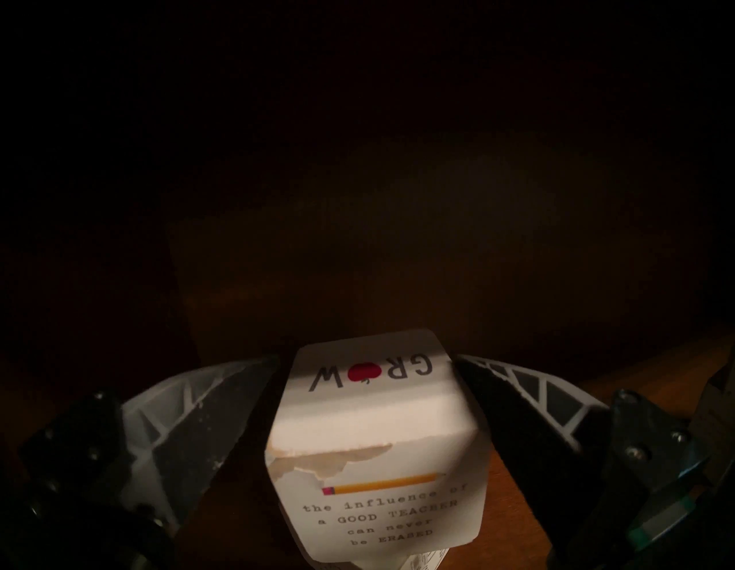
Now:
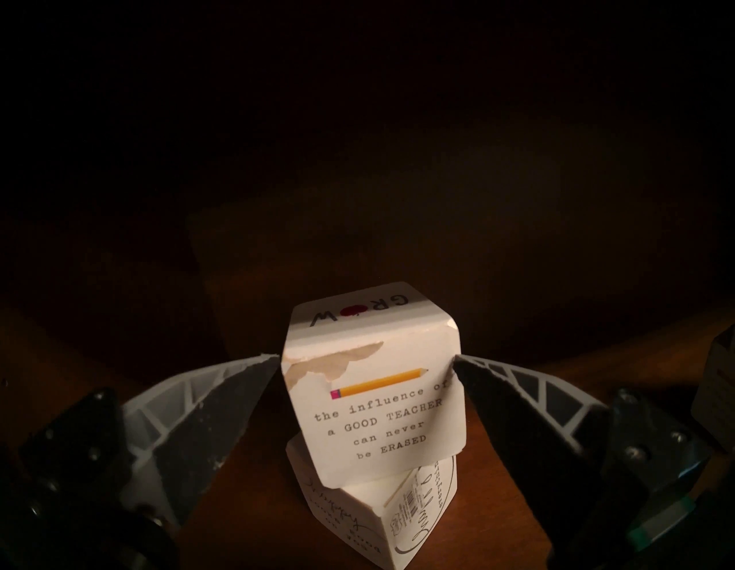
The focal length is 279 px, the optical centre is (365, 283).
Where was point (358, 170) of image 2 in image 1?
[356, 185]
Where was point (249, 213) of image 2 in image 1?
[234, 224]
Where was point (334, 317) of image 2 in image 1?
[340, 381]
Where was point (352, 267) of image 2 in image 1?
[344, 288]
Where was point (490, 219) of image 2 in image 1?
[491, 244]
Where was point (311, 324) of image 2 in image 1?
[311, 387]
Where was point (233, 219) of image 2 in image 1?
[215, 231]
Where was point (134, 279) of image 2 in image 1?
[102, 300]
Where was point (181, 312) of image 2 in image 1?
[154, 334]
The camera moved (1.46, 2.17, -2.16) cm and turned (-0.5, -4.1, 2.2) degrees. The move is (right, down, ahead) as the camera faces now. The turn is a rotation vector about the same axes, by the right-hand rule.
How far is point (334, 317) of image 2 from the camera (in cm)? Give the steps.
Match in image 1: (340, 381)
Lens distortion: small
Without the rotation = (340, 381) rotated by (0.5, 4.1, -2.2) degrees = (364, 378)
Disparity in y = 378 - 317 = 61 px
Pixels from centre = 378 - 283 = 95 px
Depth = (focal length · move down - pixels from centre · move ahead) / disparity = (279 · 2.17 - 95 · (-2.16)) / 61 = (605.43 - (-205.2)) / 61 = 810.63 / 61 = 13.3 cm
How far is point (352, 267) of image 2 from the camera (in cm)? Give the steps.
Match in image 1: (344, 288)
Lens distortion: small
Without the rotation = (344, 288) rotated by (0.5, 4.1, -2.2) degrees = (364, 286)
Disparity in y = 286 - 267 = 19 px
Pixels from centre = 286 - 283 = 3 px
Depth = (focal length · move down - pixels from centre · move ahead) / disparity = (279 · 2.17 - 3 · (-2.16)) / 19 = (605.43 - (-6.48)) / 19 = 611.91 / 19 = 32.2 cm
